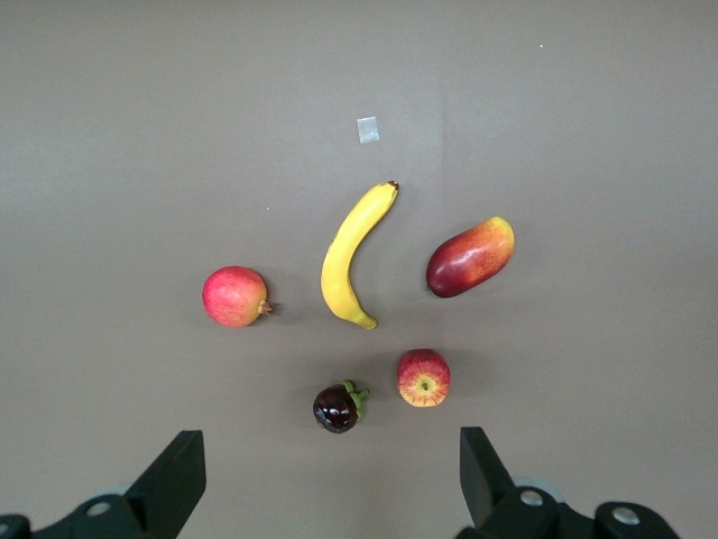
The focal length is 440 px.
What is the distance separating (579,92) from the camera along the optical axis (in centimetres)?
51.8

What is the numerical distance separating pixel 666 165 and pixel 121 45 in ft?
2.272

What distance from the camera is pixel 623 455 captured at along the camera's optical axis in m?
0.584

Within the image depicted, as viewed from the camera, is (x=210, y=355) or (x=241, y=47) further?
(x=210, y=355)

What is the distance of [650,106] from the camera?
0.515m

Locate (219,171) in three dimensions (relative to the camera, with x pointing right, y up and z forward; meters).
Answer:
(-0.185, 0.133, 0.561)

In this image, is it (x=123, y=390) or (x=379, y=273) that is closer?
(x=379, y=273)

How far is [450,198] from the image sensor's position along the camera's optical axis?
547 mm

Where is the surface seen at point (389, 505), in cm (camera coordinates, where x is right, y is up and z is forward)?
(3.9, -33.2, 62.0)

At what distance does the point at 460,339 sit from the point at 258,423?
12.03 inches

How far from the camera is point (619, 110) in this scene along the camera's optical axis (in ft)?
1.700

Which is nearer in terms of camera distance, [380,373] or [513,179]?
[513,179]

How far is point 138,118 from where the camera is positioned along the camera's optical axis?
556mm

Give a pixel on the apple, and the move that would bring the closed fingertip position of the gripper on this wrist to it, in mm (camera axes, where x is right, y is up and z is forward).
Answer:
(425, 378), offset (86, -63, 358)

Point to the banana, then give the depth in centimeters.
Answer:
(346, 256), 53.6 centimeters

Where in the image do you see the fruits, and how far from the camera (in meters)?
(336,410), 0.547 meters

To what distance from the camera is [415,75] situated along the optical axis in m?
0.527

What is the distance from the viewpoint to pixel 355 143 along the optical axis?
0.545 m

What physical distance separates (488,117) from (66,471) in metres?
0.778

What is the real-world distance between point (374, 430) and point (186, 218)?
384 millimetres
